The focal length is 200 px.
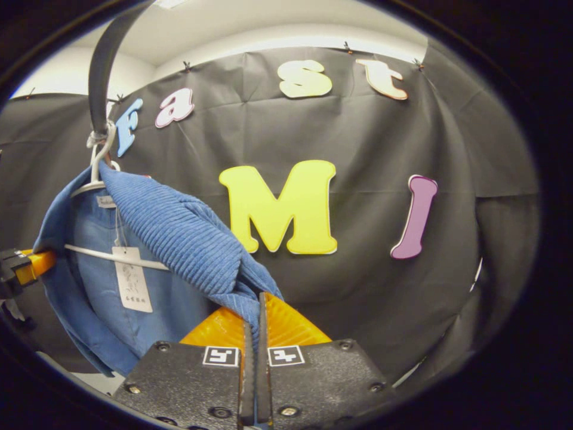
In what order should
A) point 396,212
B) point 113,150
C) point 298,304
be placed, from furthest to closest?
point 113,150 > point 298,304 > point 396,212

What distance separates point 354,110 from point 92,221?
730 mm

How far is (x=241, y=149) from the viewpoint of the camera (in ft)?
1.89

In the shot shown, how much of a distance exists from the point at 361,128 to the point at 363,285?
55.5 cm

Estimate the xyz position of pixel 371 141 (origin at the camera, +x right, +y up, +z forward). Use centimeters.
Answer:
(27.2, 25.4, 50.3)

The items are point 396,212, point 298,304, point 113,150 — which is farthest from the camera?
point 113,150

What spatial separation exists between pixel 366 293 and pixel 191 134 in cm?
89.8

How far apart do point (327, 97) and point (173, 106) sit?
0.65 meters

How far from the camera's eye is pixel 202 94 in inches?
23.36

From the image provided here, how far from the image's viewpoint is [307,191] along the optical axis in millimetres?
537

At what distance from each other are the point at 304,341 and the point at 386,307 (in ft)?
2.13

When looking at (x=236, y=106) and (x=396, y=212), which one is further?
(x=236, y=106)

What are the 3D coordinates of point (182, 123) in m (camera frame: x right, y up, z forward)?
(-0.404, 0.435, 0.602)

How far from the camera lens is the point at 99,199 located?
141mm

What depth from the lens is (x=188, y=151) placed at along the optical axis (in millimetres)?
602

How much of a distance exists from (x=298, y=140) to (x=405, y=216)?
1.364 ft

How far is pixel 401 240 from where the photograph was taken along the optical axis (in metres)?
0.49

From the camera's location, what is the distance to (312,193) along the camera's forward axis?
1.756 ft

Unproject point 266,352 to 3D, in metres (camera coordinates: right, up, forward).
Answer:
(-0.005, -0.068, 0.062)

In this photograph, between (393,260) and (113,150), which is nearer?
(393,260)

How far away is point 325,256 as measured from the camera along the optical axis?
537 millimetres

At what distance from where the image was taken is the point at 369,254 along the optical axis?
0.52 m
